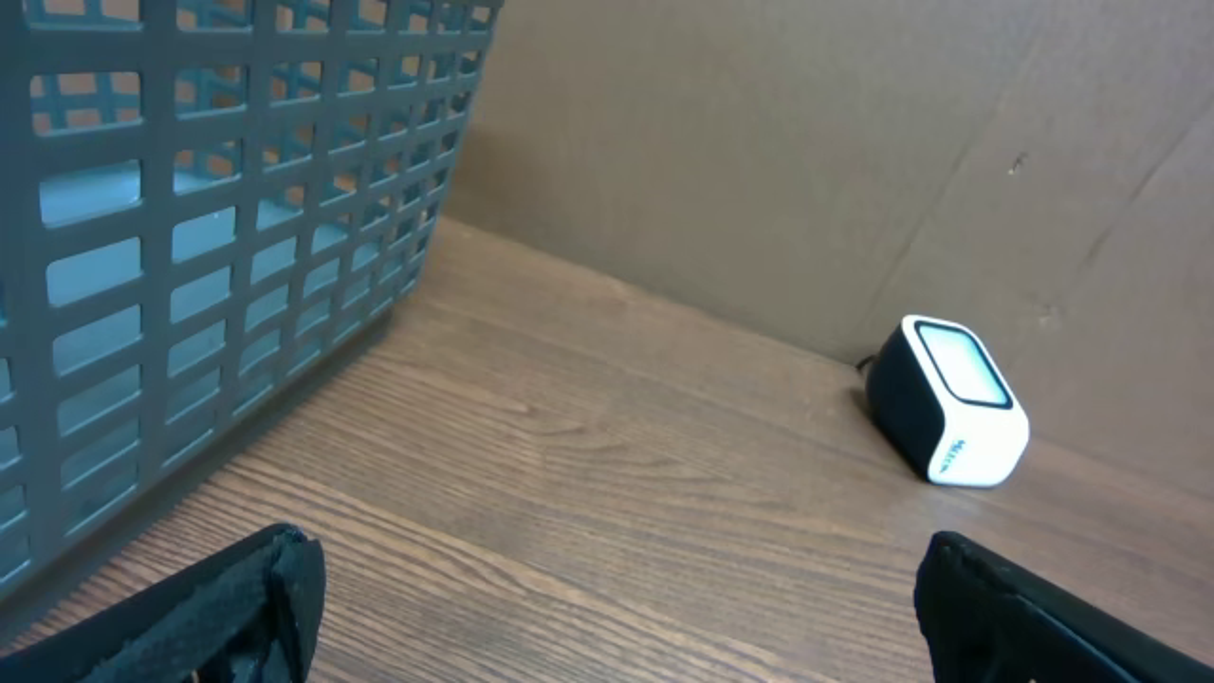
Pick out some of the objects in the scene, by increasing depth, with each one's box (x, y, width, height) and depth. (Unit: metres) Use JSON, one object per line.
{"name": "blue plastic basket", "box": [0, 0, 501, 636], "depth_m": 0.192}
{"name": "small black white device", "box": [865, 315, 165, 173], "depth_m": 0.463}

